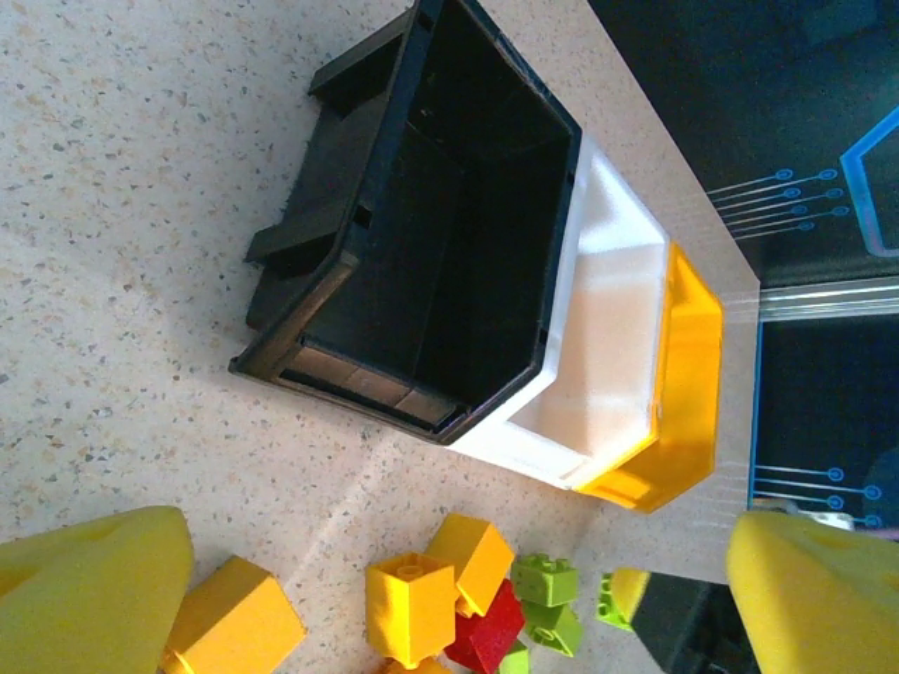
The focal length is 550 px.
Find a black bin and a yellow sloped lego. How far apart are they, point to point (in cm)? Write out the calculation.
Black bin: pixel (401, 308), depth ~ 29.6 cm
Yellow sloped lego: pixel (410, 589), depth ~ 25.3 cm
Difference in the image plane ~ 13.3 cm
Depth difference = 29.6 - 25.3 = 4.3 cm
Total distance = sqrt(difference in the image plane**2 + depth difference**2) = sqrt(13.3**2 + 4.3**2) = 14.0 cm
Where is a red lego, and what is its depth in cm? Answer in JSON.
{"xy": [485, 639], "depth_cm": 28.8}
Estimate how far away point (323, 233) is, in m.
0.189
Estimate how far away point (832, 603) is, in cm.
6.9
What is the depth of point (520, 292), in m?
0.273
